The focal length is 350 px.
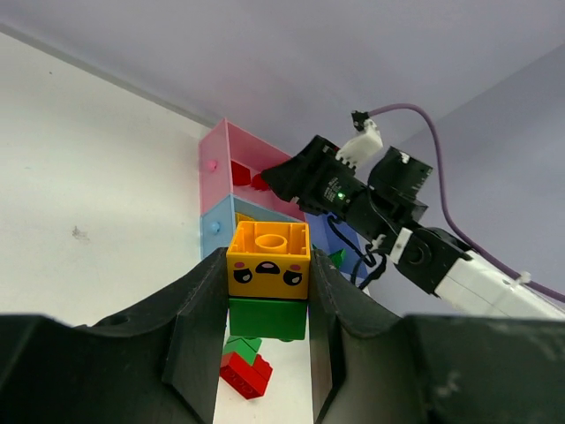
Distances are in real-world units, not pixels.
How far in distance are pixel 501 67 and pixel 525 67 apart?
5.5 centimetres

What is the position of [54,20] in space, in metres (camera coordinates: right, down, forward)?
(-0.303, -0.264, 0.460)

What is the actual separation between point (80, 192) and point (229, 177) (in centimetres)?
18.9

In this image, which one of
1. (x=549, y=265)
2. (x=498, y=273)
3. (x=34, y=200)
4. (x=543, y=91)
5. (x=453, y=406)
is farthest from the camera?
(x=543, y=91)

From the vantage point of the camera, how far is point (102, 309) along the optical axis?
359mm

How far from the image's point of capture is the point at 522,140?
0.687m

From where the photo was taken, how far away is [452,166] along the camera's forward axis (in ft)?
2.521

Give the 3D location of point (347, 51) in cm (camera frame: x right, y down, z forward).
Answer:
(12.0, -29.0, 60.1)

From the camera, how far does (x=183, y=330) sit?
0.075 meters

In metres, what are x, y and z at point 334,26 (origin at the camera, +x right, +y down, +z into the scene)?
(0.089, -0.307, 0.553)

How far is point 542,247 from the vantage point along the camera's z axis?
630 mm

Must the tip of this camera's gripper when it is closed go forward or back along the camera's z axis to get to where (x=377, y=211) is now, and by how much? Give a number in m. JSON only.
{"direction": "forward", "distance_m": 0.247}

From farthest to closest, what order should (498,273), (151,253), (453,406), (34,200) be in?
(151,253) > (34,200) > (498,273) > (453,406)

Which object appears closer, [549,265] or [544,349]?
[544,349]

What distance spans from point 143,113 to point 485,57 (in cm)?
65.2

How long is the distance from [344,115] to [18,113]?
57.1 centimetres

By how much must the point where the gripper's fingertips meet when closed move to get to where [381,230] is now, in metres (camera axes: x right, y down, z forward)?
(0.123, -0.001, 0.247)

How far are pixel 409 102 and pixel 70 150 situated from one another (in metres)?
0.652

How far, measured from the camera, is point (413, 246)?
14.27 inches

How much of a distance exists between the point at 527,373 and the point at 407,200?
0.375m

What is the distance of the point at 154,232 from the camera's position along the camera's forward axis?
44.7 cm

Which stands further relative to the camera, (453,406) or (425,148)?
(425,148)

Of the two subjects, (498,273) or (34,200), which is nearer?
(498,273)

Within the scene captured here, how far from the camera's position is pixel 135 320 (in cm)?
7.4

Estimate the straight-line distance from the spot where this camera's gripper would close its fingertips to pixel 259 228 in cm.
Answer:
1.2

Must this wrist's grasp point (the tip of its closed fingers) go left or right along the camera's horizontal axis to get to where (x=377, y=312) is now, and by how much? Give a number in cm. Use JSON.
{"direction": "right", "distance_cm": 2.9}

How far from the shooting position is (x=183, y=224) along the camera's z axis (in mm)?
489
